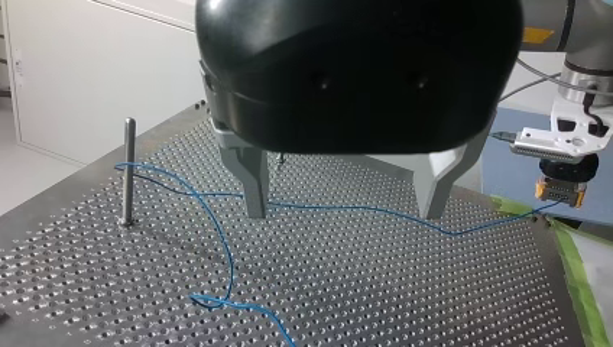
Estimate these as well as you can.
lens-to-spot at pixel column 207, row 282 distance (cm) = 55
depth at the spot at pixel column 515, row 219 (cm) = 90
less depth (the spot at pixel column 586, row 49 vs the spot at pixel column 120, row 80) = spot at pixel column 586, row 49
point-to-point distance the spot at pixel column 434, row 269–the spot at pixel column 35, row 219 (cm) = 57
the spot at pixel column 434, row 269 distance from lens (cm) = 69
depth to the spot at pixel column 467, row 245 (cm) = 77
